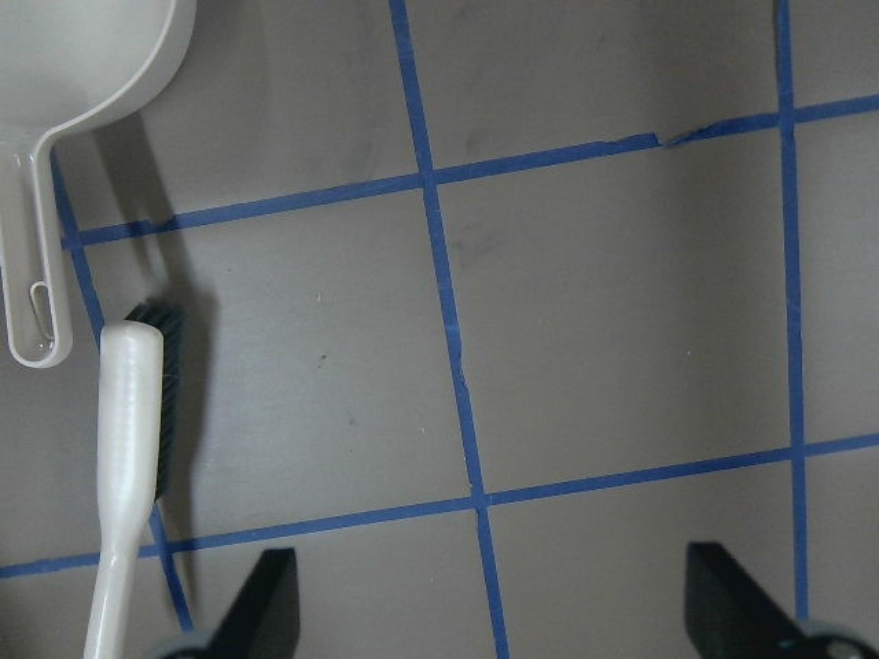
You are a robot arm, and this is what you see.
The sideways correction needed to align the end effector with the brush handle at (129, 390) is 8.2 inches to the left.
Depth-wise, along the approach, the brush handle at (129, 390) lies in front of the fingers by 9.2 inches.
